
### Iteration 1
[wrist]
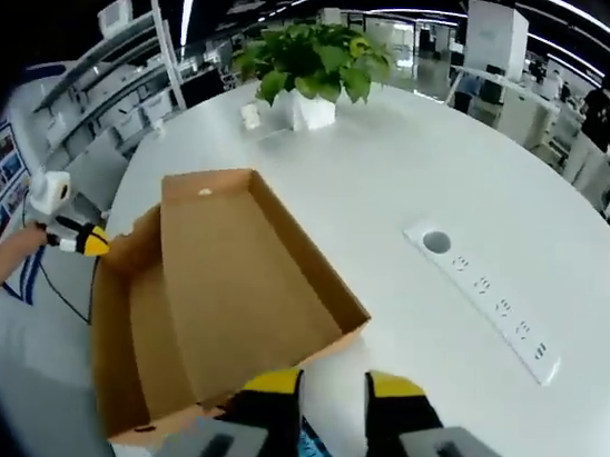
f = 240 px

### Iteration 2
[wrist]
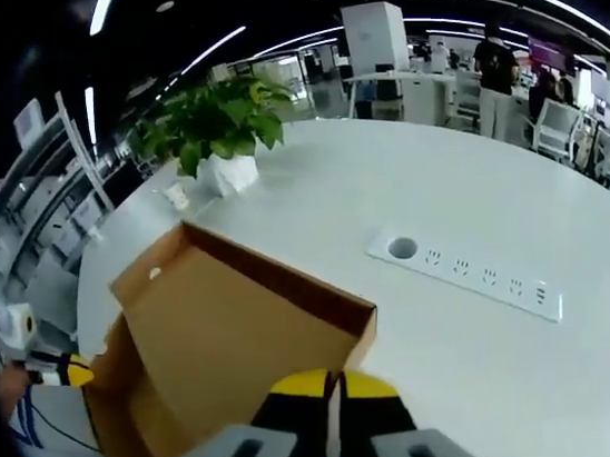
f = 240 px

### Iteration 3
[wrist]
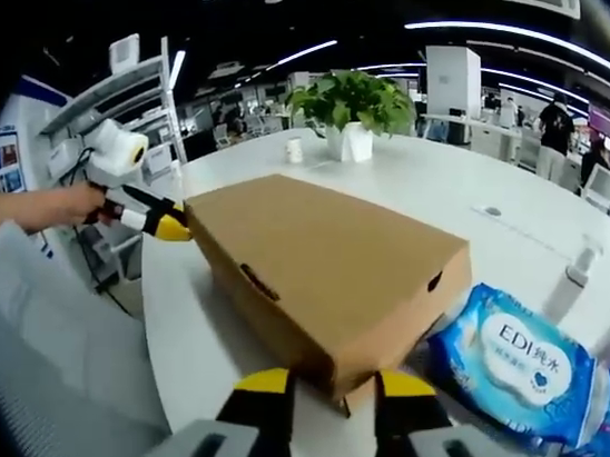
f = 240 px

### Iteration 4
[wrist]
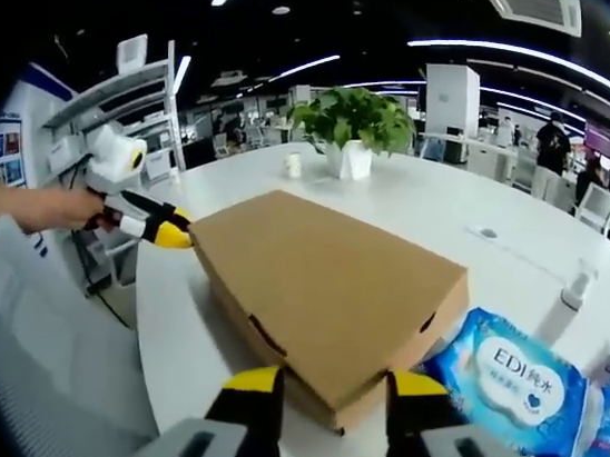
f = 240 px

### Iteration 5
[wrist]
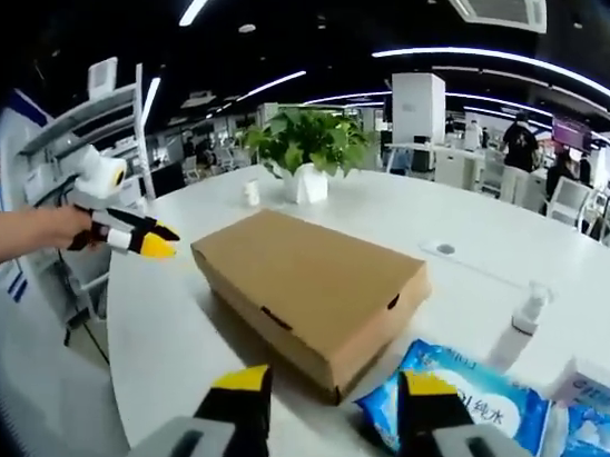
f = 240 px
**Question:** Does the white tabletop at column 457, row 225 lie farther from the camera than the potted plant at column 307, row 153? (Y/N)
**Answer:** N

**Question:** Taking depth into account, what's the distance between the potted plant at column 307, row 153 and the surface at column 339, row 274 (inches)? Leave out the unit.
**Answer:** 19.2

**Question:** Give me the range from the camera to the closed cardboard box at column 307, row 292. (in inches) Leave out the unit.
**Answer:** 8.0

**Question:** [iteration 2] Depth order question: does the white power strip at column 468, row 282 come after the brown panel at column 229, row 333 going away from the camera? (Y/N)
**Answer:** Y

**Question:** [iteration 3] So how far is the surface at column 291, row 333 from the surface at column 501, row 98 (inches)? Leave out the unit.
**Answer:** 270.4

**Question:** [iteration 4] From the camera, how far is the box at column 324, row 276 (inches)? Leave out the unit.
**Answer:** 5.9

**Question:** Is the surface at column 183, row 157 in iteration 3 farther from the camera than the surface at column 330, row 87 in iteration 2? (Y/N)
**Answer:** N

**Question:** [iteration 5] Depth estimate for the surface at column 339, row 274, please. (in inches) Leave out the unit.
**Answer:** 8.7

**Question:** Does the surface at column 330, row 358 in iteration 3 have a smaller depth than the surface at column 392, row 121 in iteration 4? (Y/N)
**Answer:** Y

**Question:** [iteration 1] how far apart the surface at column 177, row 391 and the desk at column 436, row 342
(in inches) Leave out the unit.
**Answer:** 12.2

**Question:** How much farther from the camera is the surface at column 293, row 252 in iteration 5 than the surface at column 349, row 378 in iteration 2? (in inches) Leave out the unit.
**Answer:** 7.1

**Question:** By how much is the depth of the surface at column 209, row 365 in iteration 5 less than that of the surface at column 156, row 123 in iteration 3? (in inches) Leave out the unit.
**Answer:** 66.0

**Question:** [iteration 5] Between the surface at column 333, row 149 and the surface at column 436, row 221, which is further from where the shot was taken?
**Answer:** surface at column 333, row 149

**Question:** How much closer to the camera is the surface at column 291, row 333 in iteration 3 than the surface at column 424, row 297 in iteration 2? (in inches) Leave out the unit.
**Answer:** 5.4

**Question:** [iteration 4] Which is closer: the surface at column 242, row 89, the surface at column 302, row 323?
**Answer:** surface at column 302, row 323

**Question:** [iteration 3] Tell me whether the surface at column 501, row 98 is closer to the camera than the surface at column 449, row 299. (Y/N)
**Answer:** N

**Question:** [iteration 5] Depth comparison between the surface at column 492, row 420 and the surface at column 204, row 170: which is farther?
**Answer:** surface at column 204, row 170

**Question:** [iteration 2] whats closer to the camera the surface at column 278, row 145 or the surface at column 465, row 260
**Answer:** surface at column 465, row 260

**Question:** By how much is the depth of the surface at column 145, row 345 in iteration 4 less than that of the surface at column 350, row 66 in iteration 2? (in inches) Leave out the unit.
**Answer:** 162.7

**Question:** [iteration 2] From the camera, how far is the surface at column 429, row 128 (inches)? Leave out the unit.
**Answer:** 25.7

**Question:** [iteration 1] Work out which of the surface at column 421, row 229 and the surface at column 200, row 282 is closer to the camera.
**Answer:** surface at column 200, row 282

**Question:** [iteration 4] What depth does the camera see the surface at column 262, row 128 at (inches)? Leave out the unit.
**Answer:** 227.7

